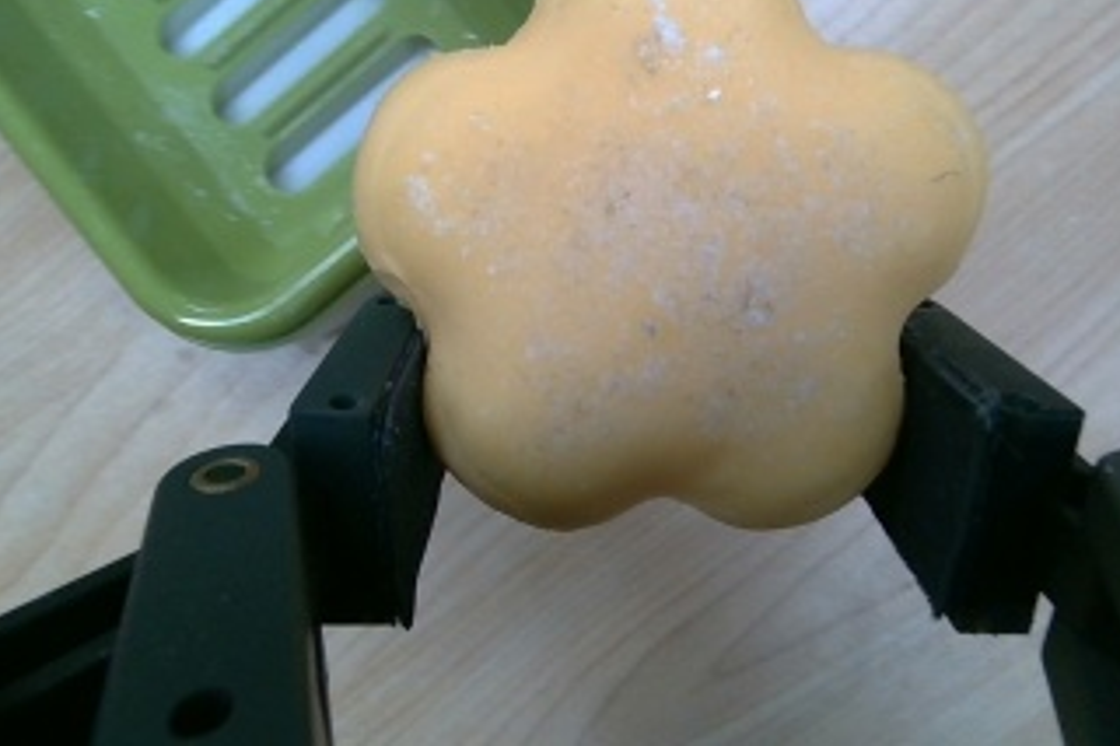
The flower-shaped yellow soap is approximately 6.4 centimeters in width.
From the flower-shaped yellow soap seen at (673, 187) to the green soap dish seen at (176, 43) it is 12.7 centimeters.
